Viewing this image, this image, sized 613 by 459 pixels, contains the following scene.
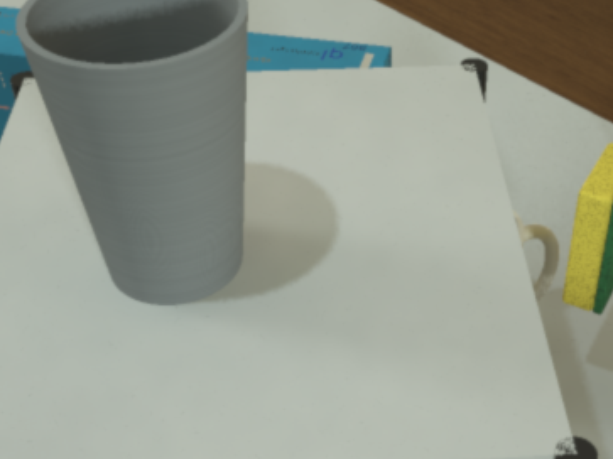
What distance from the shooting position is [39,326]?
0.379m

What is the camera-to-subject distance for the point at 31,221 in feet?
1.397

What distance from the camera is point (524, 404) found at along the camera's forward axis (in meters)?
0.338

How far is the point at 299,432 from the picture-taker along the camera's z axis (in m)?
0.334

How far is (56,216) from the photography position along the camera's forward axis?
0.428 metres

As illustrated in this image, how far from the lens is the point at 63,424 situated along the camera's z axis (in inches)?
13.50

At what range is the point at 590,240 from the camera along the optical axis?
22.92 inches
